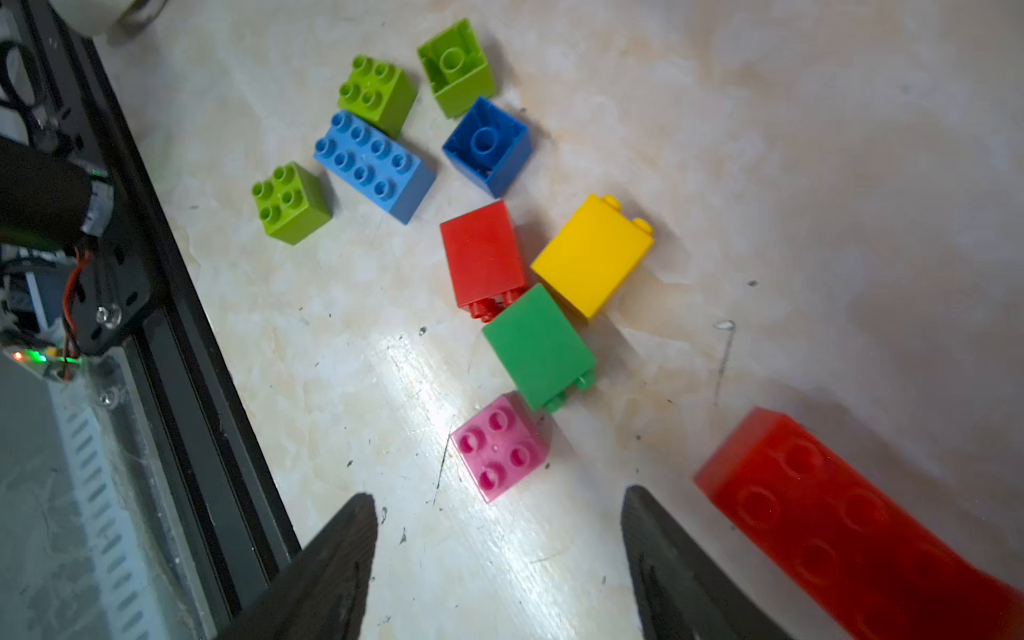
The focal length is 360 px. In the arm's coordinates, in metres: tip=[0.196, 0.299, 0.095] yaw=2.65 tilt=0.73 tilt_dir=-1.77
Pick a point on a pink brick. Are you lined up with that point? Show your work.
Pink brick: at (499, 443)
Spot straight below the gripper: (536, 470)
Gap right in the picture ≈ -0.015 m
Gap up in the picture ≈ 0.010 m
Picture right, in the arm's axes = (cos(yaw), sin(yaw)) = (cos(2.65), sin(2.65)) = (-0.882, 0.472)
Picture up, in the arm's axes = (-sin(yaw), cos(yaw)) = (-0.472, -0.882)
Move = gap right × picture right + gap up × picture up = -0.015 × (-0.882, 0.472) + 0.010 × (-0.472, -0.882) = (0.009, -0.016) m
Target = tip + move = (0.196, 0.299) + (0.009, -0.016) = (0.205, 0.283) m
Distance to move = √(0.009² + (-0.016)²) = 0.018 m
Lined up (within 0.02 m)? 0.018 < 0.02, so yes
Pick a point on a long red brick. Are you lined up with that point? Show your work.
Long red brick: at (831, 510)
Spot straight below the gripper: (536, 470)
Gap right in the picture ≈ 0.083 m
Gap up in the picture ≈ 0.002 m
Picture right, in the arm's axes = (cos(yaw), sin(yaw)) = (cos(2.65), sin(2.65)) = (-0.882, 0.472)
Picture up, in the arm's axes = (-sin(yaw), cos(yaw)) = (-0.472, -0.882)
Move = gap right × picture right + gap up × picture up = 0.083 × (-0.882, 0.472) + 0.002 × (-0.472, -0.882) = (-0.074, 0.037) m
Target = tip + move = (0.196, 0.299) + (-0.074, 0.037) = (0.122, 0.336) m
Distance to move = √((-0.074)² + 0.037²) = 0.083 m
Lined up (within 0.02 m)? 0.083 ≥ 0.02, so no
